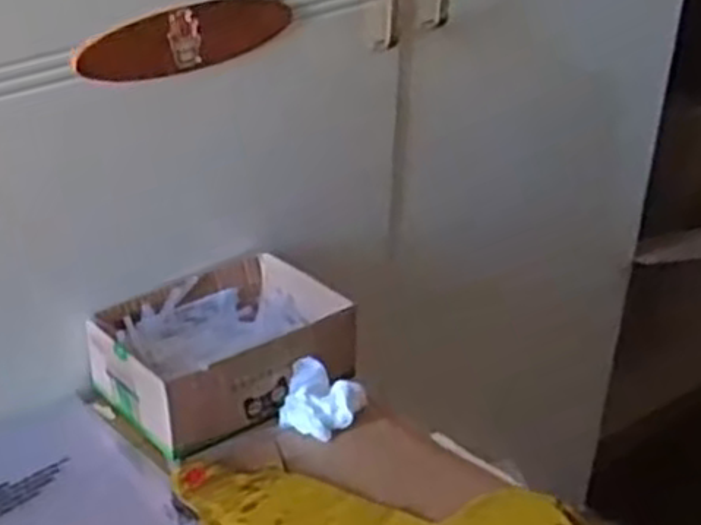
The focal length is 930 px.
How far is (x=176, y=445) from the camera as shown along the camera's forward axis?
0.675 meters

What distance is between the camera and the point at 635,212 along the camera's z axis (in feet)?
4.496

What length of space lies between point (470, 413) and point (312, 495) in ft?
2.752

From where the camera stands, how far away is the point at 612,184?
1.381 m

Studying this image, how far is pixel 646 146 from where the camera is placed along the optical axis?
4.405ft

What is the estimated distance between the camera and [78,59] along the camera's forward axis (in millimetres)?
649

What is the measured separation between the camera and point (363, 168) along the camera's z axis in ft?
2.861

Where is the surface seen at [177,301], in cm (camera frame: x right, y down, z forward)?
(-15.0, 3.5, 79.5)

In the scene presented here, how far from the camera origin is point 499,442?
146.4 cm

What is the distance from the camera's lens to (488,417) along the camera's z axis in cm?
146.2

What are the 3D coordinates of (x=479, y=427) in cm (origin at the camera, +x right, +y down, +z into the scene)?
(18.6, 24.9, 146.3)

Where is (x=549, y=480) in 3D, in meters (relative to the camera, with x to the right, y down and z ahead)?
(0.283, 0.320, 1.447)

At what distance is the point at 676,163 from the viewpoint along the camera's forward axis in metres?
1.727

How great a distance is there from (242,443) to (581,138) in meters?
0.844

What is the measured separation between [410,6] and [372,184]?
164mm
